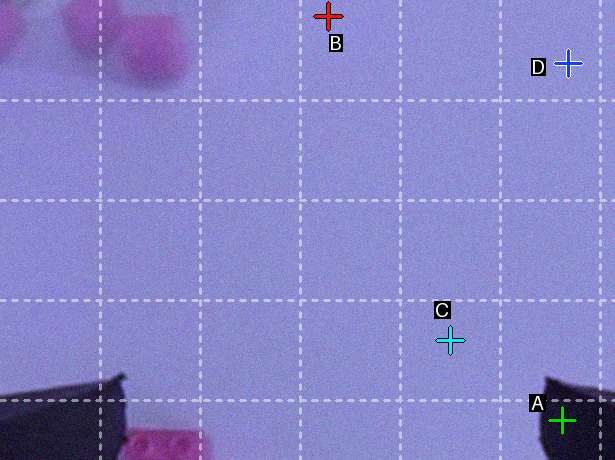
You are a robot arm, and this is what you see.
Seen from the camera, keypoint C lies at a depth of 11.2 inches.
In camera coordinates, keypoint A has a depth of 3.7 inches.
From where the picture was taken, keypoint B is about 15.7 inches away.
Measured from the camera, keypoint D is 14.6 inches away.
